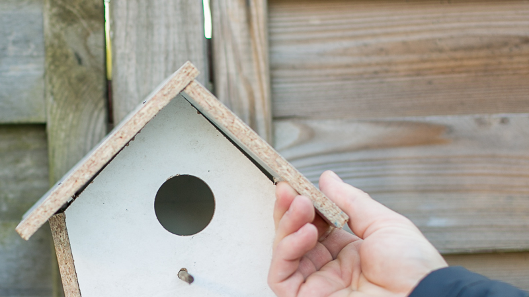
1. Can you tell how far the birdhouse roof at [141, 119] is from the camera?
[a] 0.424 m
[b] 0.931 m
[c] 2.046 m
[a] 0.424 m
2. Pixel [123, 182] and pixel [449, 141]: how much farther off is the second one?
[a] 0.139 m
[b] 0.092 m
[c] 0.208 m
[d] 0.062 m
[a] 0.139 m
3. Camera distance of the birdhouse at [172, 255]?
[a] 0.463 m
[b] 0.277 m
[a] 0.463 m
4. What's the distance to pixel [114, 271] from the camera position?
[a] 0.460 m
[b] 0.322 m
[a] 0.460 m
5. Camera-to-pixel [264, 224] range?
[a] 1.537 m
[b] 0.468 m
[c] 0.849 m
[b] 0.468 m
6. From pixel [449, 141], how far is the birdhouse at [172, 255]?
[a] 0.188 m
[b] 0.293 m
[b] 0.293 m
